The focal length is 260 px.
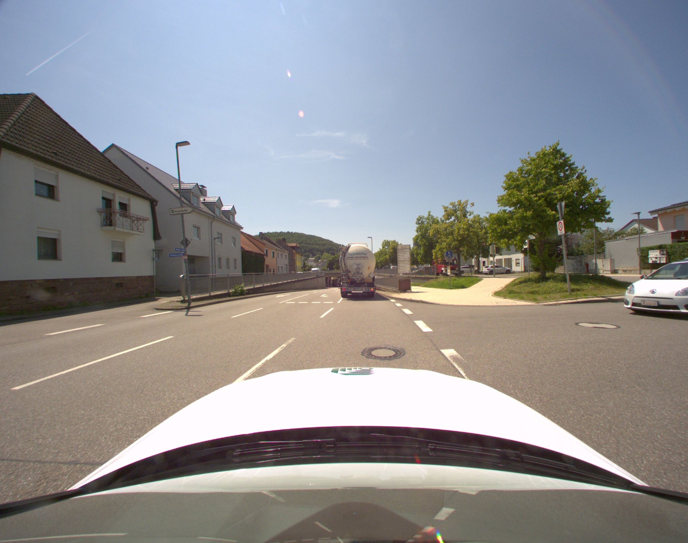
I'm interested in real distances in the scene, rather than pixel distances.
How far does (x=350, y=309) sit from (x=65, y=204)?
15.1 metres

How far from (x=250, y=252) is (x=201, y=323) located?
32029mm

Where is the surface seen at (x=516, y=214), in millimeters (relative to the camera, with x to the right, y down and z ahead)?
(9408, -3056, 14453)

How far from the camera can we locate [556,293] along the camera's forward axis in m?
11.9

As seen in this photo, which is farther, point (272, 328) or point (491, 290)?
point (491, 290)

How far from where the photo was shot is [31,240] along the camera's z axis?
11404mm

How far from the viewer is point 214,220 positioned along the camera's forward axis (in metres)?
28.5

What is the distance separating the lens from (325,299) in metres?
18.0

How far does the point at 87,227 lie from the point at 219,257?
15.3 meters

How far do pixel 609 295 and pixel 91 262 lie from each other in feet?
81.0

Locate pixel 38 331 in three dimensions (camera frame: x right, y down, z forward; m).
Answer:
(-9.21, 1.80, 7.63)

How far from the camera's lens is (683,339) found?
463 centimetres

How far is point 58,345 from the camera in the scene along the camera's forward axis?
581 cm

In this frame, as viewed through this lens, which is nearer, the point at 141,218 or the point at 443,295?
the point at 443,295

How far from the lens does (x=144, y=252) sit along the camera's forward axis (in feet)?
59.1

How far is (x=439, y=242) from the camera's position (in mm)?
30886

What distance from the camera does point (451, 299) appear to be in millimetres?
13640

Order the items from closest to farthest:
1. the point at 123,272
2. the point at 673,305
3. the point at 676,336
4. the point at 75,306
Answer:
the point at 676,336 → the point at 673,305 → the point at 75,306 → the point at 123,272

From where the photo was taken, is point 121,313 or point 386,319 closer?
point 386,319

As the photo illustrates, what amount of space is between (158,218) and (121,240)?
660 cm

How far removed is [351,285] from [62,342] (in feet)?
43.1

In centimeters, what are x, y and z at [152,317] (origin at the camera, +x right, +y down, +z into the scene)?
(-761, 182, 997)

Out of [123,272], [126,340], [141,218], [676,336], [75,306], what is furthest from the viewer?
[141,218]
